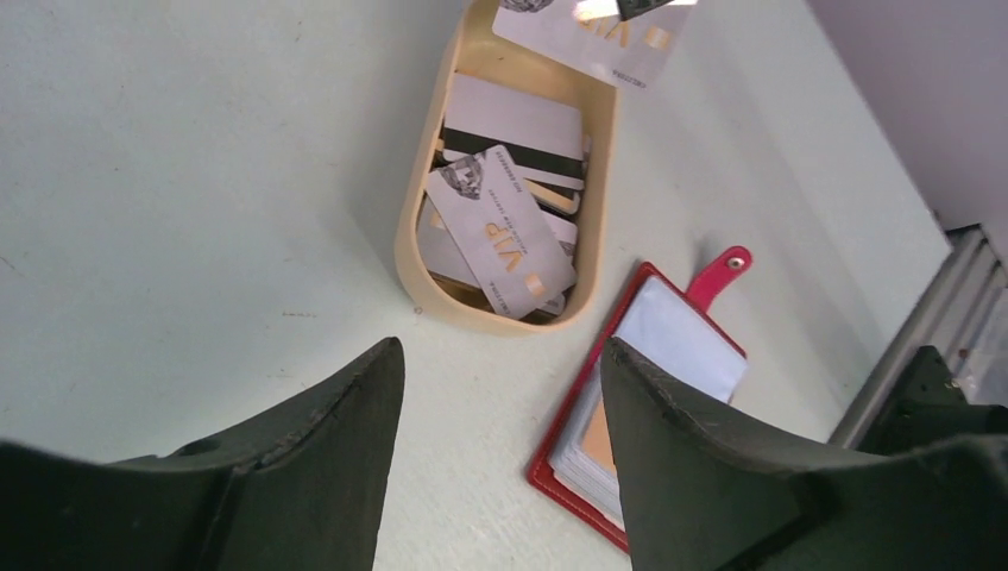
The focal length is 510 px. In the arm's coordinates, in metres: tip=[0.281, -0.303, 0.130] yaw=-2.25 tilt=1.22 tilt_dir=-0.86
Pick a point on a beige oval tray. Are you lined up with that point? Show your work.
Beige oval tray: at (484, 56)
Going straight down, the gripper lands at: (398, 387)
Offset right in the picture ≈ 0.036 m
Offset up in the picture ≈ 0.200 m
Picture right, in the arm's axes = (cos(yaw), sin(yaw)) = (cos(-2.25), sin(-2.25)) = (-0.628, -0.778)
Picture up, in the arm's axes = (-sin(yaw), cos(yaw)) = (0.778, -0.628)
Move = offset right × picture right + offset up × picture up = 0.036 × (-0.628, -0.778) + 0.200 × (0.778, -0.628) = (0.133, -0.154) m
New position = tip + move = (0.281, -0.303) + (0.133, -0.154) = (0.414, -0.457) m
Length of the move = √(0.133² + (-0.154)²) = 0.203 m
Lined up (within 0.02 m)? 0.203 ≥ 0.02, so no
